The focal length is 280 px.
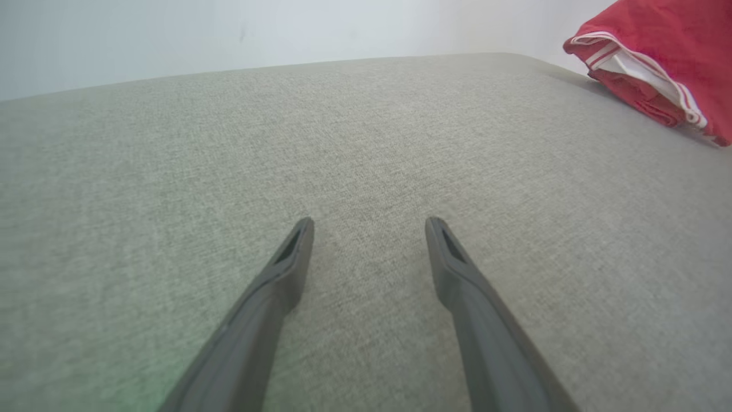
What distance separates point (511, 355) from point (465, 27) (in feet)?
2.351

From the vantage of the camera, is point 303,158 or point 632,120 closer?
point 303,158

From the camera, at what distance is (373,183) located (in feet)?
0.453

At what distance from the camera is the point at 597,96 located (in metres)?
0.302

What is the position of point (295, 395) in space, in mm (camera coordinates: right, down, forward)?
(-19, 47, 72)

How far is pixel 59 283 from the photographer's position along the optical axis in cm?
8.1

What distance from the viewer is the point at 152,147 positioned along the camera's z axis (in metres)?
0.142

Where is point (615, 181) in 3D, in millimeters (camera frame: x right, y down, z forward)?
(157, -24, 169)

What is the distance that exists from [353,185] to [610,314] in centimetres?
11.8

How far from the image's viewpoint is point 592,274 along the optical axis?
112 mm

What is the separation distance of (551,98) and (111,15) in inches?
20.58

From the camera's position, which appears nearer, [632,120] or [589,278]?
[589,278]

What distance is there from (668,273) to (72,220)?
0.837 feet

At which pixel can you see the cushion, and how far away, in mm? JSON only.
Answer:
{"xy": [366, 142], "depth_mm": 166}

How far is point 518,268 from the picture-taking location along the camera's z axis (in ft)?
0.358

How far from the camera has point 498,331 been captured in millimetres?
64

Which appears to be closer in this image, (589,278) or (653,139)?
(589,278)

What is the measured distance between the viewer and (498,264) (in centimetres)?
10.9
